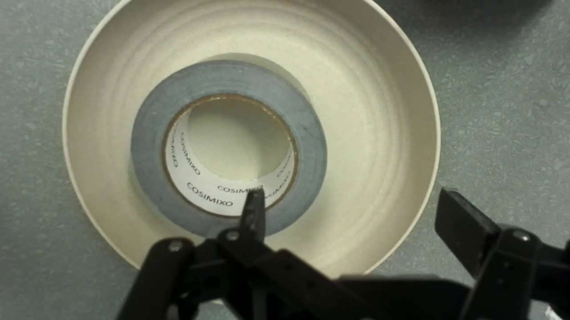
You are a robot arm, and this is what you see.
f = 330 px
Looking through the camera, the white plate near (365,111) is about 23.6cm away.
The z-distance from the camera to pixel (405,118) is 22.8cm.
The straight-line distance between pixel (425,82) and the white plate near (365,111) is 4.8cm.
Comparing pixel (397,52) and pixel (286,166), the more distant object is pixel (286,166).
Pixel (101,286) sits 30.7cm from the camera.
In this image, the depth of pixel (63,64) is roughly 22.7cm.
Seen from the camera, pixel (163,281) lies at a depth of 9.2cm.
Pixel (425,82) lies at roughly 19.9cm from the camera.
